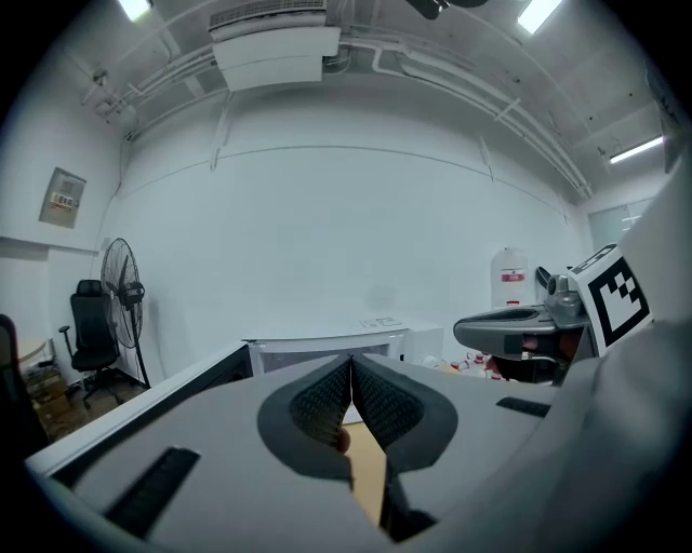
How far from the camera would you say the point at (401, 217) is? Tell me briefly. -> Roughly 108.1 cm from the viewpoint.
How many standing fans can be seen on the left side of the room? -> One
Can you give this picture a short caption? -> Wide-angle gripper view of a white-walled workspace
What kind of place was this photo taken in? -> An indoor room with white walls
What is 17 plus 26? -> 43
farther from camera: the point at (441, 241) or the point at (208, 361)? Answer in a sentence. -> My answer is the point at (441, 241).
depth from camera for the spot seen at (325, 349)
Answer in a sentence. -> Its depth is about 31.0 cm.
